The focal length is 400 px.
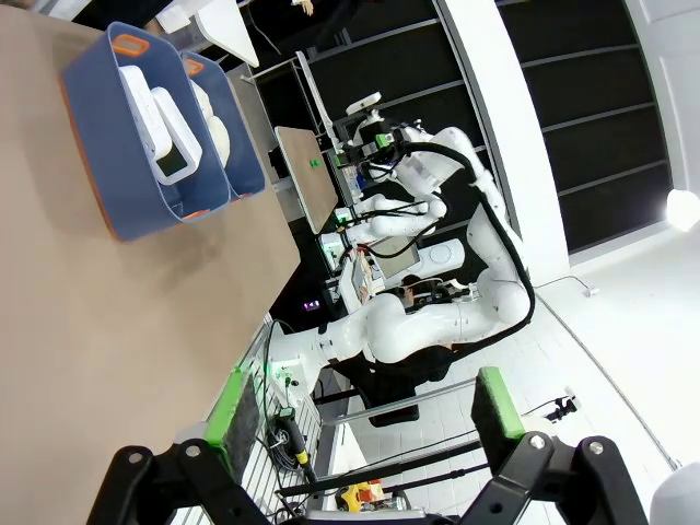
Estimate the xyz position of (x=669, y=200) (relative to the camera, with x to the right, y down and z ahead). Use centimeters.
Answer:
(217.6, -46.0, 204.3)

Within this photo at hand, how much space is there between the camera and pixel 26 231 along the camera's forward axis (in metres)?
0.29

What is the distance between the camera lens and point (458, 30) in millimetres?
3559

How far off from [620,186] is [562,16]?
6.764 feet

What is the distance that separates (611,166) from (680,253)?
127.8cm

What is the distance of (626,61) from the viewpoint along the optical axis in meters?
3.35

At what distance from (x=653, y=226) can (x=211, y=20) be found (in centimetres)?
506.2

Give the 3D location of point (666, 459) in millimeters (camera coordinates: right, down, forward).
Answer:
(1929, 1163, 1644)

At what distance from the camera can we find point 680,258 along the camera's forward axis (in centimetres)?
317.8

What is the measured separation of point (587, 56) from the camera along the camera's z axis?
11.218ft

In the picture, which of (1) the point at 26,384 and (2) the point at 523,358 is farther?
(2) the point at 523,358

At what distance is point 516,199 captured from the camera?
13.278 ft

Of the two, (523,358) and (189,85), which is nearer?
(189,85)

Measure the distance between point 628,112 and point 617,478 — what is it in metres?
5.05

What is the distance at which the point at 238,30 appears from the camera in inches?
52.47

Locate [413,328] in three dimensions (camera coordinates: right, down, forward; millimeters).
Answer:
(155, 144, 937)

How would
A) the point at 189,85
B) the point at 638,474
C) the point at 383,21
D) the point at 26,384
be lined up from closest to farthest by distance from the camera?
the point at 26,384
the point at 189,85
the point at 638,474
the point at 383,21

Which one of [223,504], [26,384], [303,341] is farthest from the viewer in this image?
[303,341]

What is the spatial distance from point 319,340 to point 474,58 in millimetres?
3797

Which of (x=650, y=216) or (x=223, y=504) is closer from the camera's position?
(x=223, y=504)

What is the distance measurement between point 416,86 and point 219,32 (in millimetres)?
3424

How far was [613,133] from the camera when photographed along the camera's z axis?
3656 millimetres

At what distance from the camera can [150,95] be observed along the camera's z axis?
42.6cm
